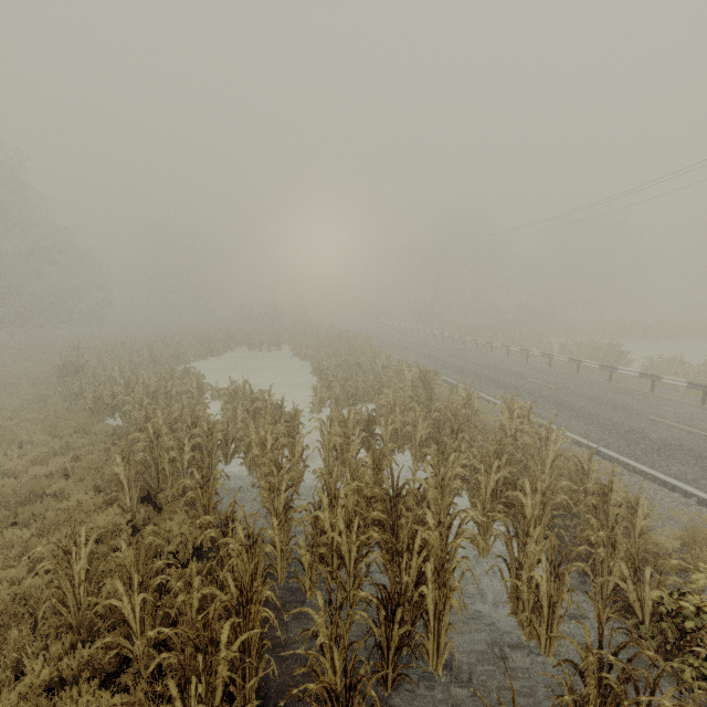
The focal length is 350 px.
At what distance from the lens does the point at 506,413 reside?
9.26 metres

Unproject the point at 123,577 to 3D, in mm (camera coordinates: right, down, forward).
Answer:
(-3573, 3471, 5484)

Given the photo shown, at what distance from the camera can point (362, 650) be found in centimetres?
475

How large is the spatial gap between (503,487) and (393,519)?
8.21 feet

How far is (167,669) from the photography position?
13.9ft

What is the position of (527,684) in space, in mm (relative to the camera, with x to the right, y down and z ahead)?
(2134, 4058, 4336)

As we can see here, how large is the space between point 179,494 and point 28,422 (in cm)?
869

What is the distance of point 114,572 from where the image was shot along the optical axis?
5.68 m

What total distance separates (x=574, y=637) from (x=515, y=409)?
16.8 feet

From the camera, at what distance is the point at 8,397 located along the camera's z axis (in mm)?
15516

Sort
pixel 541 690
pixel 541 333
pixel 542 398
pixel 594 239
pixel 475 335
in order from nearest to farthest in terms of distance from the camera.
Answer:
pixel 541 690 → pixel 542 398 → pixel 475 335 → pixel 541 333 → pixel 594 239

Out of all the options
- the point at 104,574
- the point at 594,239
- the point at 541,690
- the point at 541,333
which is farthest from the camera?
the point at 594,239

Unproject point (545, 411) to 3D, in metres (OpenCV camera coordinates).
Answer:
(7.04, 2.13, 12.98)

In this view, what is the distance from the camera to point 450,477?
637cm

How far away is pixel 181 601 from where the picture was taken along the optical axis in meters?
4.57

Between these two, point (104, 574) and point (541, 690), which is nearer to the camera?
point (541, 690)

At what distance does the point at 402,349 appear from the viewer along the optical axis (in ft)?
92.7

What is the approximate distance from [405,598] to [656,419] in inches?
482

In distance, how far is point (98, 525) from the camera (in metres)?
6.62

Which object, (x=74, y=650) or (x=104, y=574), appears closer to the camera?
(x=74, y=650)

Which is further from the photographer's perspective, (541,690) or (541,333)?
(541,333)
